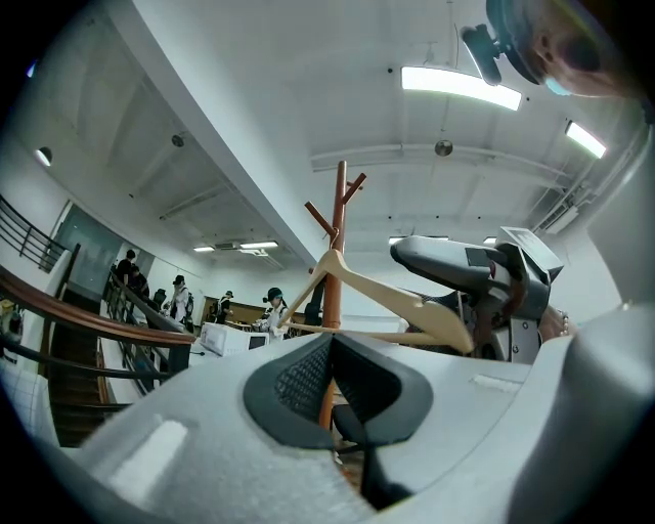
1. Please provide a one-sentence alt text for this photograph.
A wide-angle wrist-camera view shows a wooden clothes hanger in front of a coat stand in a bright indoor space with people in the background.
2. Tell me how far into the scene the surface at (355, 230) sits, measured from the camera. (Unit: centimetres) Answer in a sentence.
In this image, the depth of the surface at (355, 230) is roughly 367 cm.
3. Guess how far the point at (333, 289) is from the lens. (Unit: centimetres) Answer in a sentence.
The distance from the camera to the point at (333, 289) is 28 cm.
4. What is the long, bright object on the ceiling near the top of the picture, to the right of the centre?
A ceiling light.
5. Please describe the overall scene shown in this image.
The image is a fisheye view of a bright indoor space with a white ceiling, lit by several ceiling lights. A wooden hanger and a reddish-brown coat stand occupy the middle, with a grey mechanical device to the right and part of a person's face at the upper right. On the left, there is a staircase with a curved railing, and several people are visible in the background.
